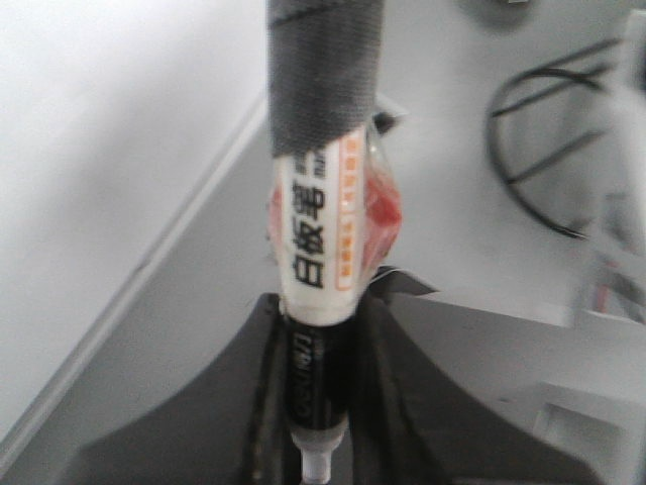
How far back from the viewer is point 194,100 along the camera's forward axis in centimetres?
33.5

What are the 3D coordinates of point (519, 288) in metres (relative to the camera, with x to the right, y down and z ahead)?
(0.487, 0.170, 1.239)

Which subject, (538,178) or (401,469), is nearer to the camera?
(401,469)

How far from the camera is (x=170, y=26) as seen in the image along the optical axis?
0.299 m

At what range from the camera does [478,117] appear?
4.505 ft

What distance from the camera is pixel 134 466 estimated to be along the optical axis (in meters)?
0.057

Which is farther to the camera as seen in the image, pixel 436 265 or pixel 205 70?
pixel 436 265

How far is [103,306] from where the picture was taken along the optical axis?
0.330m

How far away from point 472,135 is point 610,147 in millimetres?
965

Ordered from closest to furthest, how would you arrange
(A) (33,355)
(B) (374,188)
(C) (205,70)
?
(B) (374,188) → (A) (33,355) → (C) (205,70)

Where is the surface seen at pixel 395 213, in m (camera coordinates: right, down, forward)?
(0.016, -0.001, 0.108)

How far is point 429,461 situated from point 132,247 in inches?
12.08

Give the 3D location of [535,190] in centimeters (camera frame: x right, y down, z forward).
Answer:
(56.8, -7.9, 133.5)

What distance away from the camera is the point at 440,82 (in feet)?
4.534

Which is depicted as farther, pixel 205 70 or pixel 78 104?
pixel 205 70

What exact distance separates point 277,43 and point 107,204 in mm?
260

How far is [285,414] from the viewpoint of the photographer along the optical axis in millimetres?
101

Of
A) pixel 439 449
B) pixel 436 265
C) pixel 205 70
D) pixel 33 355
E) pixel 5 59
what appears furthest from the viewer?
pixel 436 265

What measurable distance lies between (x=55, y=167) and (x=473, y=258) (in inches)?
43.46

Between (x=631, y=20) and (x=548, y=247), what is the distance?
946 millimetres

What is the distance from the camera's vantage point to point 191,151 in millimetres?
349

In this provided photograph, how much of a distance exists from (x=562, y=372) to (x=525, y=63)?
3.883ft

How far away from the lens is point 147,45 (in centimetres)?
29.1
